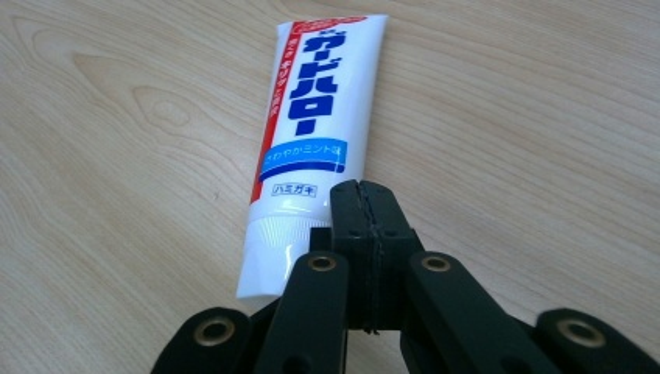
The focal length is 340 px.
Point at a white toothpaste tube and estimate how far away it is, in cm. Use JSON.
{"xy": [329, 49], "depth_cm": 16.2}
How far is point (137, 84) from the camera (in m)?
0.193
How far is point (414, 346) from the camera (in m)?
0.070
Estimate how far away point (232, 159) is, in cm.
16.5
